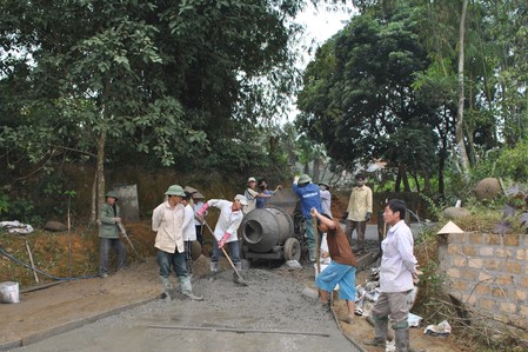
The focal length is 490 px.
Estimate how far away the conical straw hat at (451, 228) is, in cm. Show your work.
Opposite edges: (436, 232), (464, 230)
Physical size ≈ 39.0 cm
Apparent size = √((464 - 436)² + (232 - 230)²) = 28 px
Depth = focal length · physical size / apparent size = 490 · 39.0 / 28 = 682.5 cm
